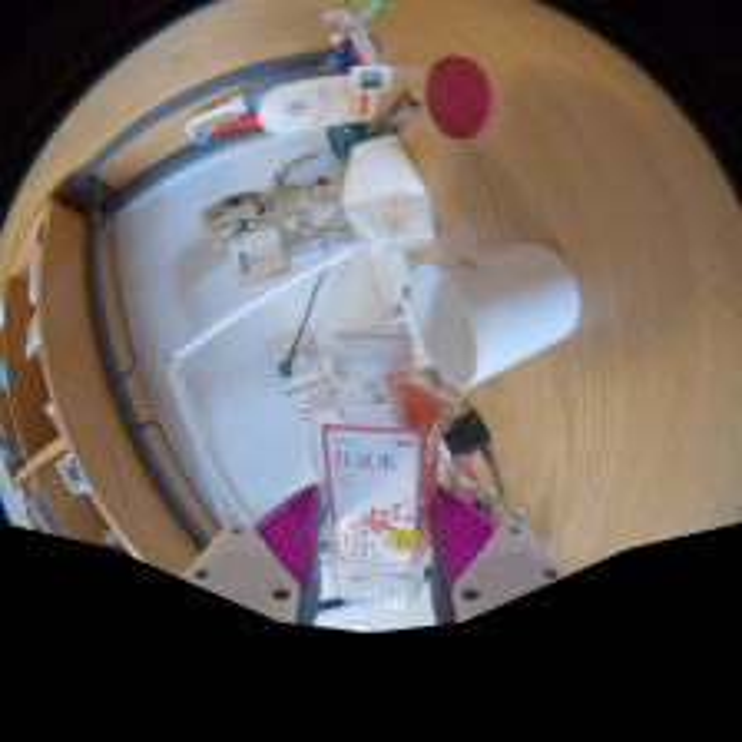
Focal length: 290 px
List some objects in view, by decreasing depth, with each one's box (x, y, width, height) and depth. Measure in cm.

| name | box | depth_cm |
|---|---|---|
| small white box | [229, 225, 59, 63] | 39.9 |
| black power adapter | [444, 411, 46, 46] | 33.4 |
| beige mechanical model | [202, 149, 146, 139] | 32.3 |
| white tissue box | [344, 136, 90, 122] | 26.5 |
| white cup | [411, 242, 169, 149] | 12.5 |

